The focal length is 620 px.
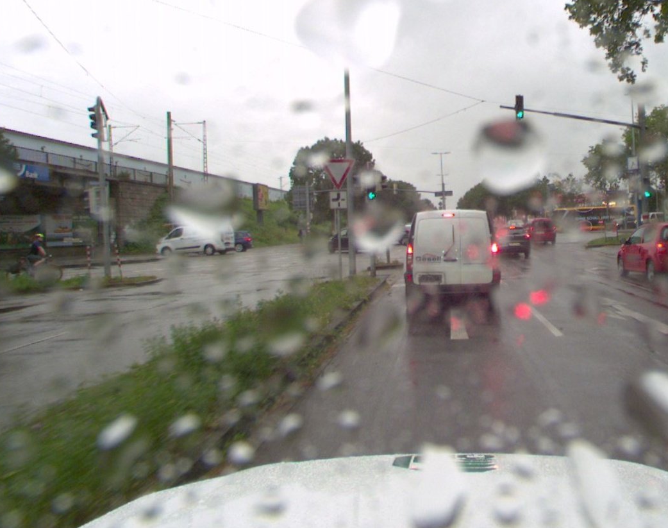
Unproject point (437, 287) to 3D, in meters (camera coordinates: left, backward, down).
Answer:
(-1.85, -10.56, 0.40)

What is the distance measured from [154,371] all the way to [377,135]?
9968 mm

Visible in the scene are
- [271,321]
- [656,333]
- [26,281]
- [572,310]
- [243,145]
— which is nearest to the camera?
[271,321]

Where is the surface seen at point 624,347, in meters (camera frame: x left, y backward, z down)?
(-3.49, -7.01, 0.99)

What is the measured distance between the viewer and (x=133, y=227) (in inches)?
2266

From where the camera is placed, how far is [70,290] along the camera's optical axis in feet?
68.1

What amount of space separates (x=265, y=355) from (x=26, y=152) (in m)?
91.0

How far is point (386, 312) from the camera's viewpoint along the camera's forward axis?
10670 mm

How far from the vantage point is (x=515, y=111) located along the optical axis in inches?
843

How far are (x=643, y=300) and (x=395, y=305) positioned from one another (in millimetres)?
4698

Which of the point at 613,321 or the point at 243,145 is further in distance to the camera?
the point at 243,145

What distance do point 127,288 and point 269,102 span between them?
30.0 feet

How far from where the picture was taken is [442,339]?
1052 cm

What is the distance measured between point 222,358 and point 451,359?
605cm

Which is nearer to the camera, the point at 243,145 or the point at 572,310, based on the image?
the point at 572,310

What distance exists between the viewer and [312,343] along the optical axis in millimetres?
6513

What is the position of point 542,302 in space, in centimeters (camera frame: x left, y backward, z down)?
(-392, -1110, 71)

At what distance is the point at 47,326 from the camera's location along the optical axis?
72.8 feet

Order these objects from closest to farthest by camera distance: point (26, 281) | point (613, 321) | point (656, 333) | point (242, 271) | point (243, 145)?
point (656, 333), point (613, 321), point (243, 145), point (26, 281), point (242, 271)

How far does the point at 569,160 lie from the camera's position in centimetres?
2144

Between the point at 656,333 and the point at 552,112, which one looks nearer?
the point at 656,333

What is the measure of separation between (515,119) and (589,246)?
13.1 meters

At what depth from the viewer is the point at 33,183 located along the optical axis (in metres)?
46.0
